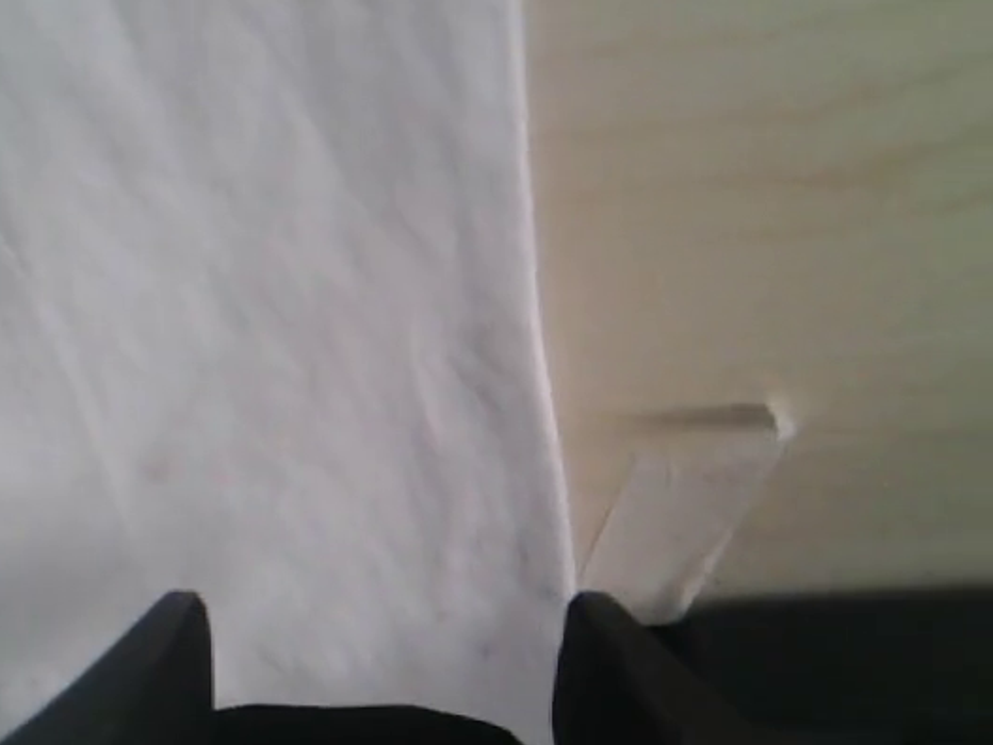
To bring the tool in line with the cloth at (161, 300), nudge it left.
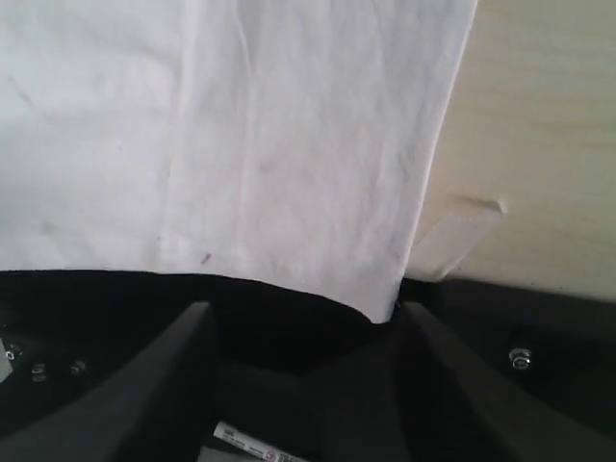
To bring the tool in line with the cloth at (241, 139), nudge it left.
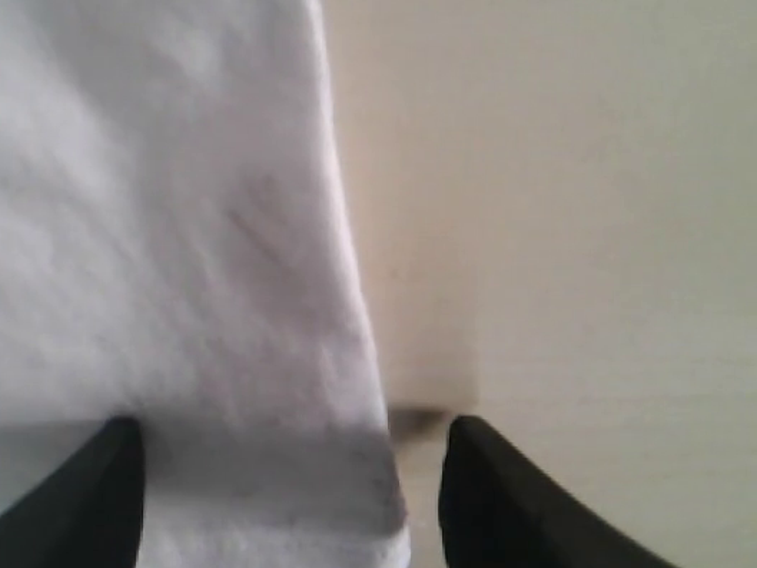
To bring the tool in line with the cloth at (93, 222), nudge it left.
